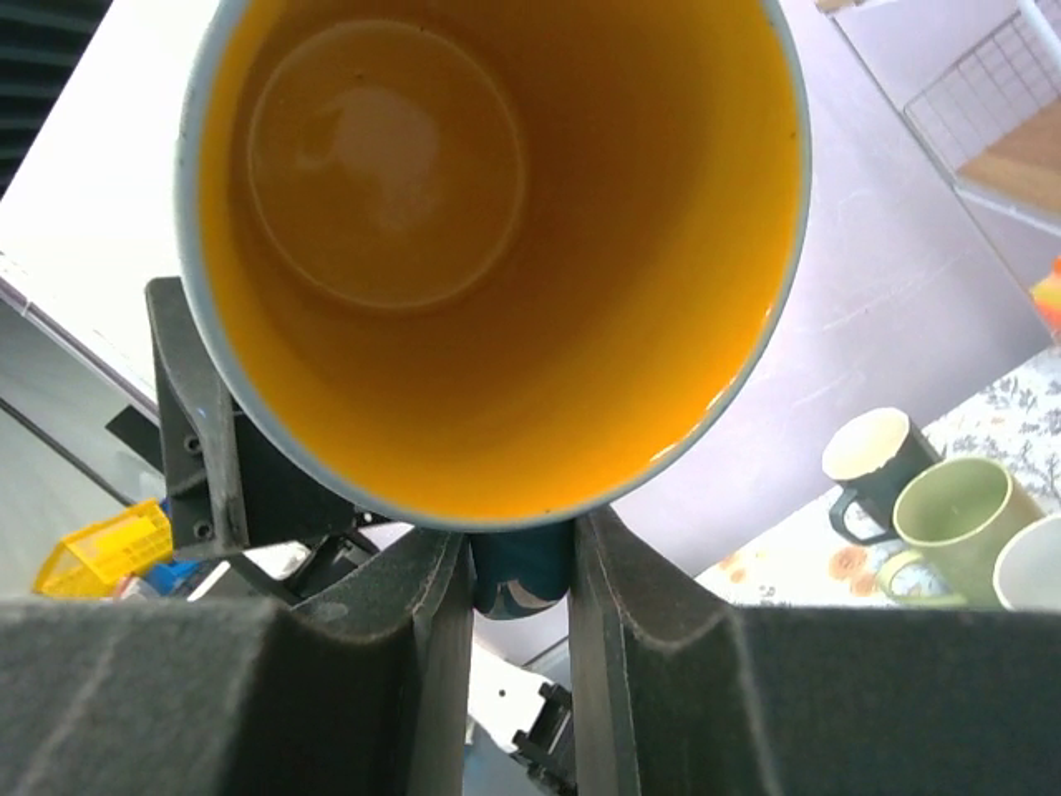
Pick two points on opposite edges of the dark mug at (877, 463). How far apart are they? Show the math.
Physical size: about 11.7 cm
Edges: (839, 533), (905, 414)
Size in the image = sqrt((905 - 839)^2 + (533 - 414)^2) = 136 px
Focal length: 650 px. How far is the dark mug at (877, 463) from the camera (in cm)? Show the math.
Distance = focal length * physical size / size in the image = 650 * 11.7 / 136 = 55.9 cm
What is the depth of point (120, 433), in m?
1.002
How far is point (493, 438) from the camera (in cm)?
11.4
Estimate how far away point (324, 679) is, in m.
0.042
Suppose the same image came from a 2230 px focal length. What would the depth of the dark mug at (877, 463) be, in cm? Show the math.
Distance = focal length * physical size / size in the image = 2230 * 11.7 / 136 = 191.8 cm
